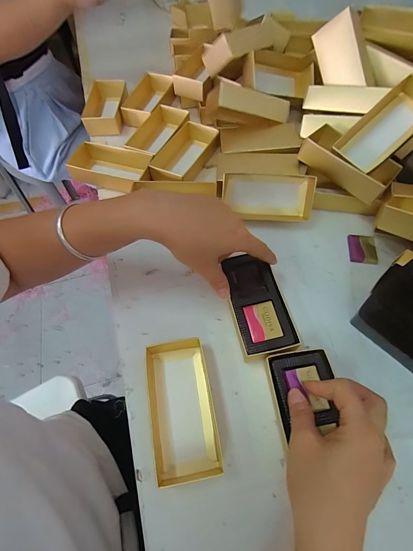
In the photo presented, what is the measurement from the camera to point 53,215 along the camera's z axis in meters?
0.257

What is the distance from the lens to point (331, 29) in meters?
0.376

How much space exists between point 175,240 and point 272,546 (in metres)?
0.260

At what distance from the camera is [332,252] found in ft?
1.156

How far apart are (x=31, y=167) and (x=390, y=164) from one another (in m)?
0.890

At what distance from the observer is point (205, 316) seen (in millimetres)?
316

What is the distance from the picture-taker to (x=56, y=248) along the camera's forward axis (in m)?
0.269

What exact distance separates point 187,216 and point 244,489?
24.2 cm

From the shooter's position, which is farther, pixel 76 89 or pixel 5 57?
pixel 76 89

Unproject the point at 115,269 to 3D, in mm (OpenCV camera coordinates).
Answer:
(-115, -7, 347)

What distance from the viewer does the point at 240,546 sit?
0.732ft

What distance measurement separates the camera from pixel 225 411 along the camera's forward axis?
0.893 ft

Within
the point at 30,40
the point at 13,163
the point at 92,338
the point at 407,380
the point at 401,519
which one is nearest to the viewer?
the point at 401,519

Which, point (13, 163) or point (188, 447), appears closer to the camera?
point (188, 447)

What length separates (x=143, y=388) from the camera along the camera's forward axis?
0.280m

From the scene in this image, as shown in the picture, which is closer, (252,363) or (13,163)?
(252,363)

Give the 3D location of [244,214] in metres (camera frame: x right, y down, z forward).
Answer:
(0.053, -0.085, 0.380)

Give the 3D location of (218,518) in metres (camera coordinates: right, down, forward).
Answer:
(0.010, 0.206, 0.233)

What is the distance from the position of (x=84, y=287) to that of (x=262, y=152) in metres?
0.978

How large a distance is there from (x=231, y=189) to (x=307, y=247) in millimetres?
127

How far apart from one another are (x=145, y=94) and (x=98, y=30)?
356 millimetres

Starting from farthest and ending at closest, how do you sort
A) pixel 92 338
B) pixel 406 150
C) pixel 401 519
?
pixel 92 338 → pixel 406 150 → pixel 401 519

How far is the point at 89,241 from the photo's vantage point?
24.1 centimetres
